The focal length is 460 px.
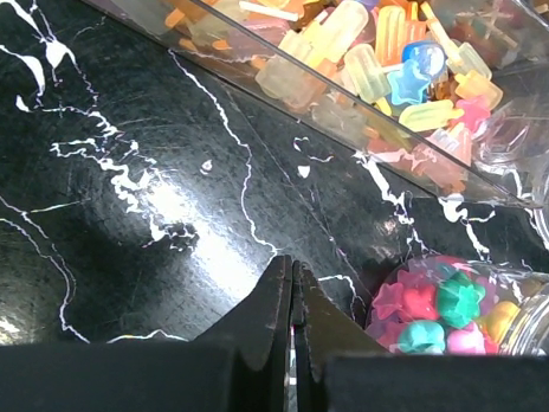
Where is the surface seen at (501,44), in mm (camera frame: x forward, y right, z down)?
(233, 117, -84)

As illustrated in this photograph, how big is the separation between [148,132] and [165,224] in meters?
0.040

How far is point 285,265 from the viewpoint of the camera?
13.8cm

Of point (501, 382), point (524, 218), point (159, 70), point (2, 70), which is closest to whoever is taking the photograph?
point (501, 382)

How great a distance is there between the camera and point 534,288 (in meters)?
0.185

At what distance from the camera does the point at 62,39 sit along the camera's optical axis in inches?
7.37

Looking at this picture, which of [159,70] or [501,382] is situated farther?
[159,70]

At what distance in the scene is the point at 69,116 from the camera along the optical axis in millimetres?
189

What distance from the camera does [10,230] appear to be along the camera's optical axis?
182 mm

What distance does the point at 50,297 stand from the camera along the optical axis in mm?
188

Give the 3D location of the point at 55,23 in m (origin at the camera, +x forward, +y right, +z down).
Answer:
(0.186, -0.086, -0.072)

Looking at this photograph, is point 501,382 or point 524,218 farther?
point 524,218

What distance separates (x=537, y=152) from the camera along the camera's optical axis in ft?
0.712

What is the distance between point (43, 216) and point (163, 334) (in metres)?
0.071

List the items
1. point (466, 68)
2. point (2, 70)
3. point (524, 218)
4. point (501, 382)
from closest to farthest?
point (501, 382), point (2, 70), point (466, 68), point (524, 218)

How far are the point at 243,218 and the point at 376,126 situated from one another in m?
0.075

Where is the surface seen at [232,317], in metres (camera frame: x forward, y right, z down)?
(0.095, -0.009, 0.023)

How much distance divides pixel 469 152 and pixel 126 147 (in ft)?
0.573

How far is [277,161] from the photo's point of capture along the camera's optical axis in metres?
0.225

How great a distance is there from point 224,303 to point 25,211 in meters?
0.092

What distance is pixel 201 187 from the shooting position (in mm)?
211
